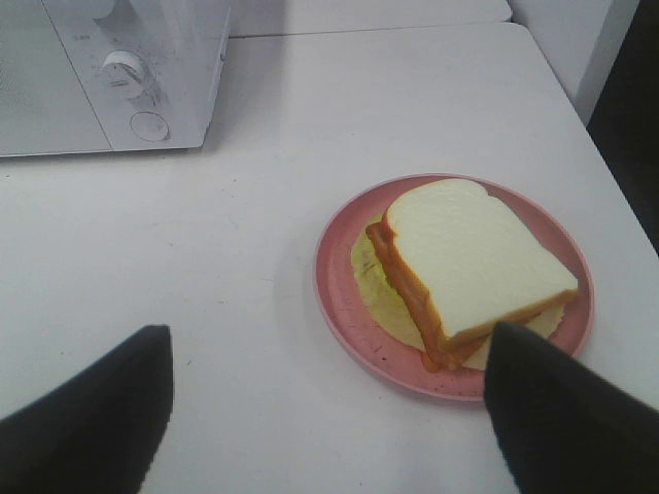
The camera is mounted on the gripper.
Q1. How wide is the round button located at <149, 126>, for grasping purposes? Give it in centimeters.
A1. 3.5 centimeters

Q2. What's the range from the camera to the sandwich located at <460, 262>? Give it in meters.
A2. 0.372 meters

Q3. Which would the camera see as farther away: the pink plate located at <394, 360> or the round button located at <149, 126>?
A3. The round button

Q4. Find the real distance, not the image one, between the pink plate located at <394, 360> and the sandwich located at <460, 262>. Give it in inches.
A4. 3.3 inches

